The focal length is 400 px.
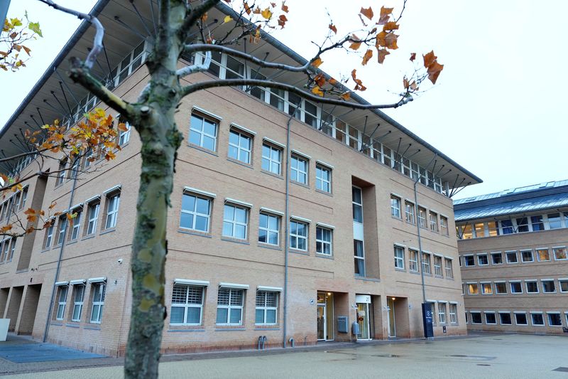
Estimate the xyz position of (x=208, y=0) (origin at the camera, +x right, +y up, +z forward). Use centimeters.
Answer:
(-76, 190, 407)

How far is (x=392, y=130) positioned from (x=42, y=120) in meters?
22.4

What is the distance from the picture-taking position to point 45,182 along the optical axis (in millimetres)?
27219

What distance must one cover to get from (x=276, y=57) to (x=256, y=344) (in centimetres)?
1310

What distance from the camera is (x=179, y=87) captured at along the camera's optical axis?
377 centimetres

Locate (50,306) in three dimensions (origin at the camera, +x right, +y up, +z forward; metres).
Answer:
(-10.75, -5.38, 18.61)

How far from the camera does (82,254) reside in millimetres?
17391

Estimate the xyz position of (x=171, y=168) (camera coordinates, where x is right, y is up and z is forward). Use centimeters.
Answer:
(-97, 18, 349)

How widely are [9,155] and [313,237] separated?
25.8 meters

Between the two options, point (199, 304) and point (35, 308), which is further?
point (35, 308)

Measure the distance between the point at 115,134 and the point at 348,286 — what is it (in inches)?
636

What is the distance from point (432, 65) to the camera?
3.84 m

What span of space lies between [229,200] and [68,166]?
12.0 meters

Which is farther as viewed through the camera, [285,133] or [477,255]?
[477,255]

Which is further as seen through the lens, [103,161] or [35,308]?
[35,308]

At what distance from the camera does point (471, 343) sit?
22719 millimetres

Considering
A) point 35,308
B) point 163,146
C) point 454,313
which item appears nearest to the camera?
point 163,146

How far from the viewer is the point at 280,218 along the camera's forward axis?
1919 centimetres

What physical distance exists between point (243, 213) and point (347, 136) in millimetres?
10716

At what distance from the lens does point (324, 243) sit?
2141cm

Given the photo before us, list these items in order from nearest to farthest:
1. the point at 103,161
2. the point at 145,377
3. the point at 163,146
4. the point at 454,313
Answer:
1. the point at 145,377
2. the point at 163,146
3. the point at 103,161
4. the point at 454,313

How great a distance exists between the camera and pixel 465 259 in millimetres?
43219

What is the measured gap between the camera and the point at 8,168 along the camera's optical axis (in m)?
32.5
